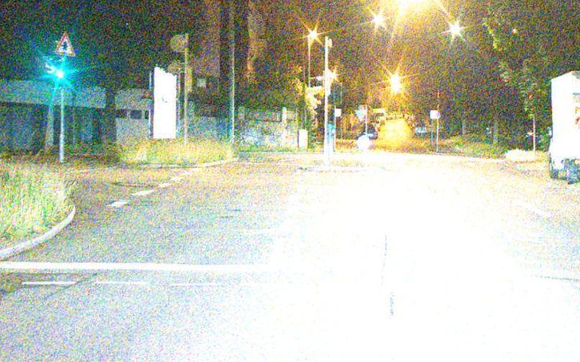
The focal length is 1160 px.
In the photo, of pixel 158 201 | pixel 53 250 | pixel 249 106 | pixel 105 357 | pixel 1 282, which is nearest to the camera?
pixel 105 357

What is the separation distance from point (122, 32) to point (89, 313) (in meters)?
39.9

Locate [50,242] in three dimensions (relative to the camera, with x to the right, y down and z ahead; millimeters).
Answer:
(-3054, 738, 15512)

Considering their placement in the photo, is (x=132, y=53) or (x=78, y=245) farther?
(x=132, y=53)

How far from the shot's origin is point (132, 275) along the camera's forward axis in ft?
40.4

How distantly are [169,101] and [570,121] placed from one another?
29233 millimetres

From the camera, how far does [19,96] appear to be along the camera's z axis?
2340 inches

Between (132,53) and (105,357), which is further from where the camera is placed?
(132,53)

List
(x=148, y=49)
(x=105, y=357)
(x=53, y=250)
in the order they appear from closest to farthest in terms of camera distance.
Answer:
(x=105, y=357) → (x=53, y=250) → (x=148, y=49)

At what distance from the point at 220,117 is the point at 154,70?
14268 millimetres

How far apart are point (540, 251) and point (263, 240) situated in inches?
146

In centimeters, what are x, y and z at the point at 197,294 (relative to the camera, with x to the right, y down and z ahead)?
(-84, 99, 1088)

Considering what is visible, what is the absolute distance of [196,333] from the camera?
881 cm

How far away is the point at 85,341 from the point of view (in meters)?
8.66

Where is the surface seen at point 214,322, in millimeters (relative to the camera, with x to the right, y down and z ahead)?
(-580, 1046, 9252)

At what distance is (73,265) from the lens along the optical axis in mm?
13246

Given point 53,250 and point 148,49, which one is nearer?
point 53,250

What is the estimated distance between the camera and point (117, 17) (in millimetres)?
48794

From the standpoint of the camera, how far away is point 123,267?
508 inches

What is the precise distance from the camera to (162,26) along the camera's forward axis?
49561 millimetres

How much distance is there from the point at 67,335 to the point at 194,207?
1296 centimetres

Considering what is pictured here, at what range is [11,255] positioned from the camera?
13.8 metres

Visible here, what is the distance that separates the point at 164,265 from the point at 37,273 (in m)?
1.32
